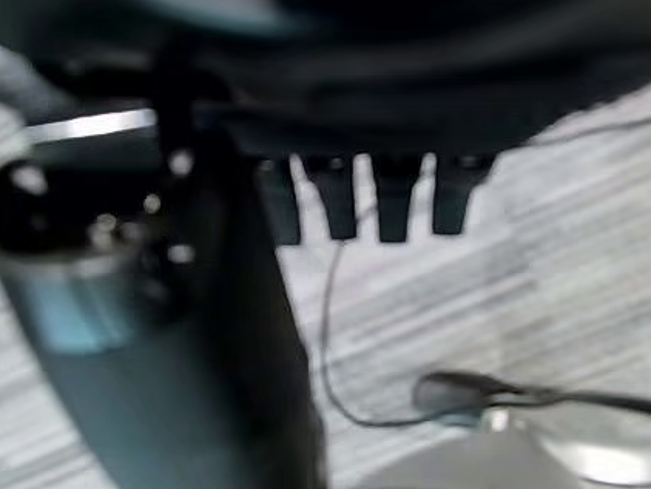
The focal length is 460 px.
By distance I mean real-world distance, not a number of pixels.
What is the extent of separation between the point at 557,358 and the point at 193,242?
584 millimetres

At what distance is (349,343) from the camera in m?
0.606

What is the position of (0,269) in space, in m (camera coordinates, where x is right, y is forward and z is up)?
(-0.040, 0.063, -0.003)

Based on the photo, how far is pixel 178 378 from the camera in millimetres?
68

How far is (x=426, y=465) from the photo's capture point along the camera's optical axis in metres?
0.179

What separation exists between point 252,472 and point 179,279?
3.9cm

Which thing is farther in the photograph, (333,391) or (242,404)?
(333,391)

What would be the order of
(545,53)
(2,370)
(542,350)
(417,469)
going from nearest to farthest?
(545,53) → (417,469) → (542,350) → (2,370)

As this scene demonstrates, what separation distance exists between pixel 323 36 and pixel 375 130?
0.81 inches

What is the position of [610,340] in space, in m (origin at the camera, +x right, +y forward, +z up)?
(0.348, 0.529, -0.117)

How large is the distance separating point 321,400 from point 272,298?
57.1 centimetres

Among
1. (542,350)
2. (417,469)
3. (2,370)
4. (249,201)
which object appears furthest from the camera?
(2,370)

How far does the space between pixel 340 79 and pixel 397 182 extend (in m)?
0.075

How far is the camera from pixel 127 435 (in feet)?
0.235

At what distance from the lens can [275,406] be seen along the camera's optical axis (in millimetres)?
79

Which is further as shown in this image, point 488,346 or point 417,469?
point 488,346

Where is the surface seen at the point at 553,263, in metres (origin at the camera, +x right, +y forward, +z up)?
(0.285, 0.553, -0.023)

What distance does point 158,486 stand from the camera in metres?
0.077

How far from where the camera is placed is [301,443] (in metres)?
0.087

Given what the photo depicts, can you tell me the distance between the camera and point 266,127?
0.234ft

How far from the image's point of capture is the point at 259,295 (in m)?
0.074
